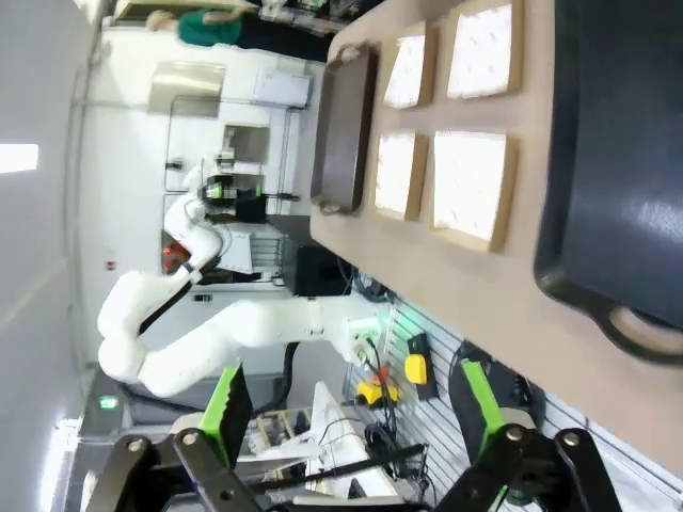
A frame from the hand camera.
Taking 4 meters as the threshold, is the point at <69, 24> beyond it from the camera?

no

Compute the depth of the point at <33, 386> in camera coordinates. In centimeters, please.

roughly 223.0 centimeters

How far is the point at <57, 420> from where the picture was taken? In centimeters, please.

roughly 258.2 centimeters

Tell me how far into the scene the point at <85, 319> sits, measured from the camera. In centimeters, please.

roughly 362.2 centimeters

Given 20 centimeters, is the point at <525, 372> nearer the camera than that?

no

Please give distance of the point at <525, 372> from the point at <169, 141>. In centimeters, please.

roughly 414.2 centimeters

